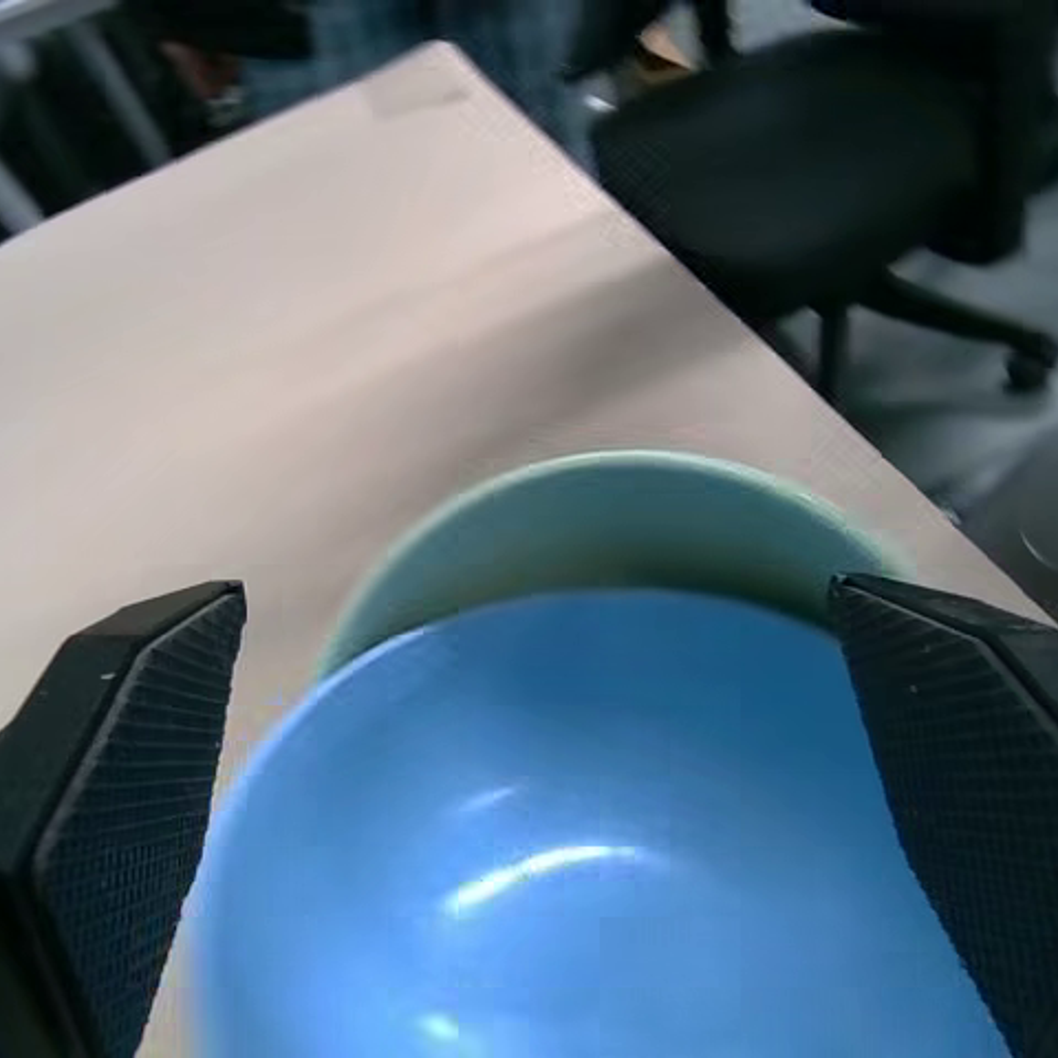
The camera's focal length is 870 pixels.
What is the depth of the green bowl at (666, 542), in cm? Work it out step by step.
Physical size ≈ 8.9 cm
Opposite edges: (374, 572), (852, 523)
Size in the image = √((852 − 374)² + (572 − 523)²) = 481 px
Distance from the camera = focal length × physical size ÷ size in the image = 870 × 8.9 ÷ 481 = 16.1 cm
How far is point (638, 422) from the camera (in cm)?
30.6
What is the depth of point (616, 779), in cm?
19.0
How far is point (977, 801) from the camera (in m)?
0.074
